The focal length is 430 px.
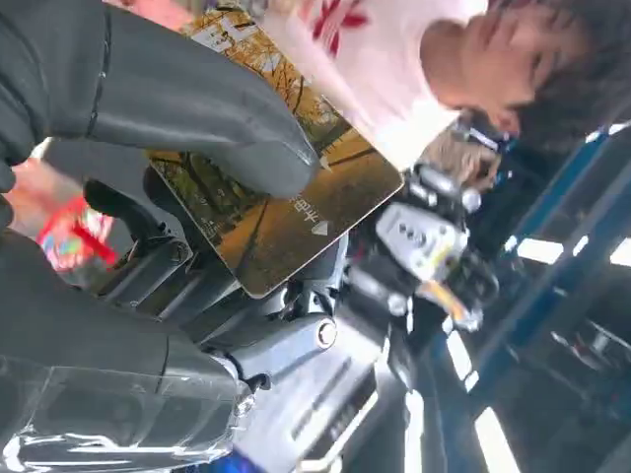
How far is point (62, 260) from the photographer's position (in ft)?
1.41

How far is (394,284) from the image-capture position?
2000 millimetres

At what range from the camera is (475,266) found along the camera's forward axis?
78.57 inches

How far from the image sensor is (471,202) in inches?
76.84

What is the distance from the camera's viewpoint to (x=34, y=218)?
15.34 inches

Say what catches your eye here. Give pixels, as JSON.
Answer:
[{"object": "card", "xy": [280, 241]}]

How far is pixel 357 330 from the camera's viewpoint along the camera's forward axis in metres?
7.25
